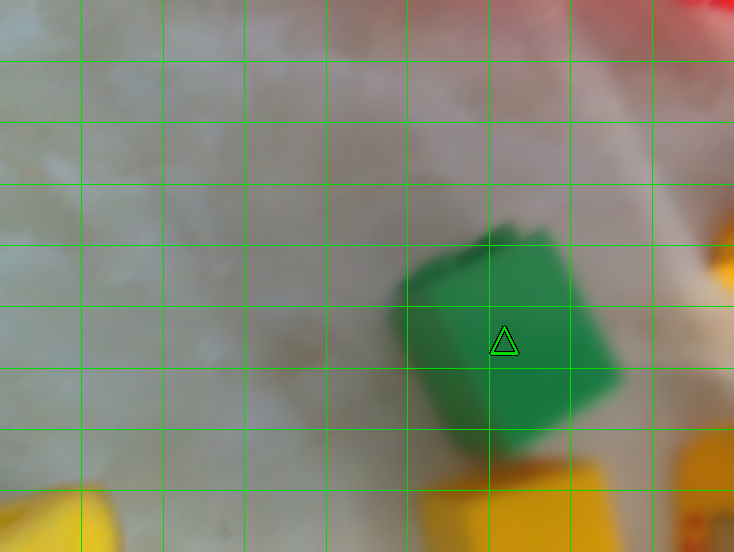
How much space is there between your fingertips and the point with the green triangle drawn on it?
2.1 inches
